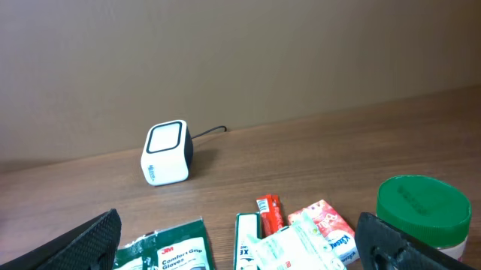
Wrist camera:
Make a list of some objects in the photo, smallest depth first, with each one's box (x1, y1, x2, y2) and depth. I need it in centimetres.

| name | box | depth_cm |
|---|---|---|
| green lid jar | [377, 176, 471, 259] | 17.3 |
| white plastic packet | [247, 213, 346, 270] | 24.2 |
| red packet | [288, 200, 358, 266] | 25.7 |
| green white tube | [234, 213, 262, 270] | 30.2 |
| red packet | [256, 194, 285, 237] | 34.8 |
| white cube device | [141, 120, 193, 186] | 46.5 |

